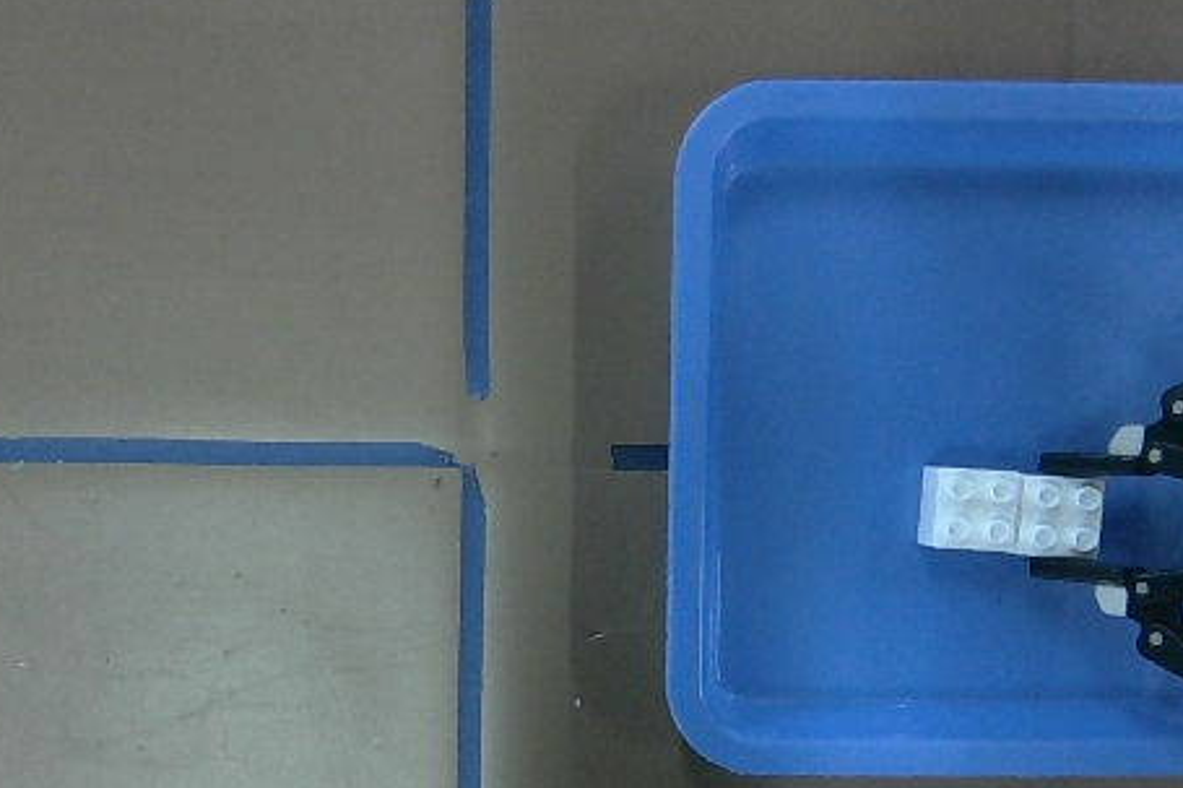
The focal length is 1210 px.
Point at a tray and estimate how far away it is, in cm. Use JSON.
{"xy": [973, 274], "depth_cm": 48.8}
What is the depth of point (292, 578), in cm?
50.0
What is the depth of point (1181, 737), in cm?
47.8
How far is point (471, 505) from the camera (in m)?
0.497
